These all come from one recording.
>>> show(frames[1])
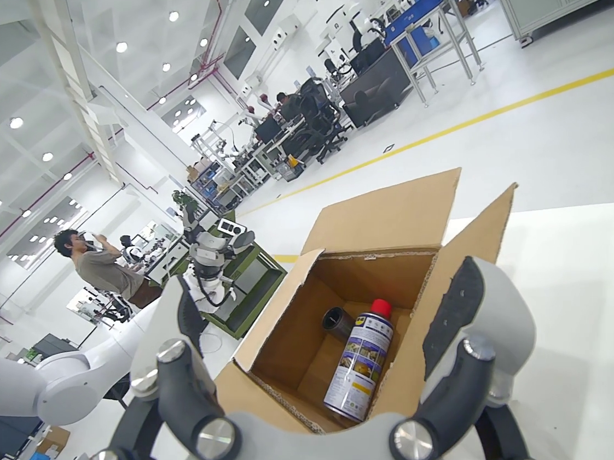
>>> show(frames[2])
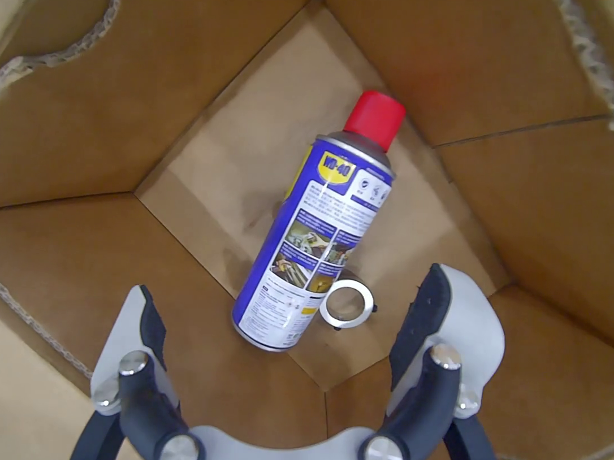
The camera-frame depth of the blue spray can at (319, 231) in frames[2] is 7.0 inches.
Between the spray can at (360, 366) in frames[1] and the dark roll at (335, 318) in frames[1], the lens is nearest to the spray can.
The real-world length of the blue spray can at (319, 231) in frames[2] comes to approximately 7.7 inches.
